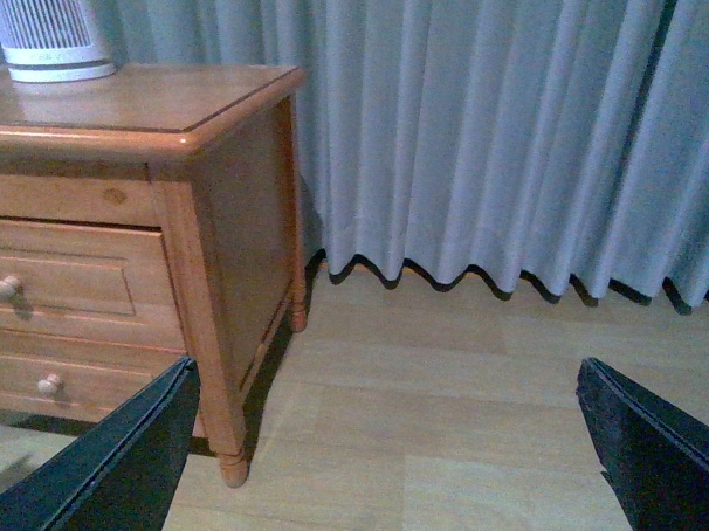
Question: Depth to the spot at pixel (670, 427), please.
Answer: About 7.7 centimetres from the camera.

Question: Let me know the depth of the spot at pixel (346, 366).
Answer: Close to 87.3 centimetres.

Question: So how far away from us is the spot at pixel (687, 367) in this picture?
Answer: About 90.8 centimetres.

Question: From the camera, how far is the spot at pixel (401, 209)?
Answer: Roughly 99.1 centimetres from the viewpoint.

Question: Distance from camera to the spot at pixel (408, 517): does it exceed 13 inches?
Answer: Yes

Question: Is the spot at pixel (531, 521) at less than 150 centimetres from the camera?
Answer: Yes

